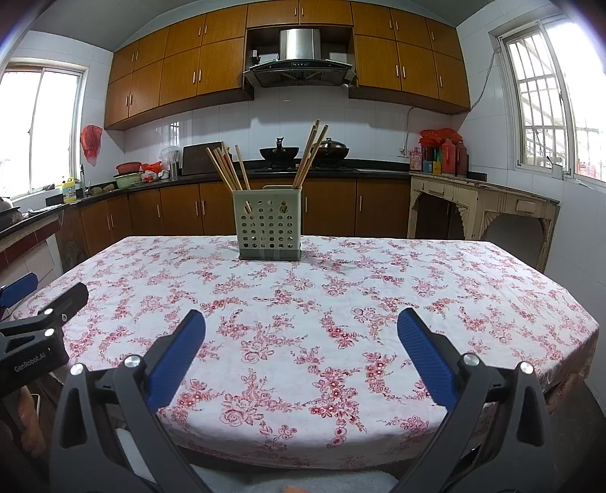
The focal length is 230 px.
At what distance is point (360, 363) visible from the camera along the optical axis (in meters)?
0.221

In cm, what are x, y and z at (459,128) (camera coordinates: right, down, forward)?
(159.2, -119.7, 172.1)

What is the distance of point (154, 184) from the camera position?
1.634m

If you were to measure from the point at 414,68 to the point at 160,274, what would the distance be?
224.3 centimetres

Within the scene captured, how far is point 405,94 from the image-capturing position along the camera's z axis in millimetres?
1534

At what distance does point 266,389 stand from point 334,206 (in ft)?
5.003

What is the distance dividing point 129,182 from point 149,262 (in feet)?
6.817

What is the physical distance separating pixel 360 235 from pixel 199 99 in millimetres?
1817

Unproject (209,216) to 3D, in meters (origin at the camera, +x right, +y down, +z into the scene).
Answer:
(-0.705, -0.234, 1.663)

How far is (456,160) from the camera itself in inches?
64.79

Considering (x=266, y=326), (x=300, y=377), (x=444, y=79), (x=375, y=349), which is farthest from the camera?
(x=444, y=79)

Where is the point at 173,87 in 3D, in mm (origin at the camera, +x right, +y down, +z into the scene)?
(-1144, -1417, 1467)

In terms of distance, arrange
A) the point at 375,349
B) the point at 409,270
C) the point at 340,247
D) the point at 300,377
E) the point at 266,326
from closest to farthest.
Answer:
1. the point at 300,377
2. the point at 375,349
3. the point at 266,326
4. the point at 409,270
5. the point at 340,247

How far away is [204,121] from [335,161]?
4.512 feet

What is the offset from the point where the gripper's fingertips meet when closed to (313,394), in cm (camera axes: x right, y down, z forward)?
(0.9, 9.9, 5.6)

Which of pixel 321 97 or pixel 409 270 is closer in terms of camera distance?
pixel 409 270

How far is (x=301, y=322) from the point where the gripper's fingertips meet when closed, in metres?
0.169

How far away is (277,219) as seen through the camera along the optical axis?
1.467 ft

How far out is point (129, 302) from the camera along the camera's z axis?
11.88 inches

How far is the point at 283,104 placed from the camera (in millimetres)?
1882

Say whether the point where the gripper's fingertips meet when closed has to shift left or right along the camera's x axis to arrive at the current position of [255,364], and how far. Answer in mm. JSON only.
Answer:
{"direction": "left", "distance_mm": 51}

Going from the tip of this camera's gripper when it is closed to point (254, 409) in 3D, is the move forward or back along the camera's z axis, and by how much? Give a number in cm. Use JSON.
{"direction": "forward", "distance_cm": 3.7}

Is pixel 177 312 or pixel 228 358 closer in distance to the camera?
pixel 228 358

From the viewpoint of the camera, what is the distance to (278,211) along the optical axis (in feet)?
1.444

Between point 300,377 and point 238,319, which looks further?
point 238,319

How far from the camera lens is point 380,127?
1.925 meters

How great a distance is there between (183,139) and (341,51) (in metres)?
1.837
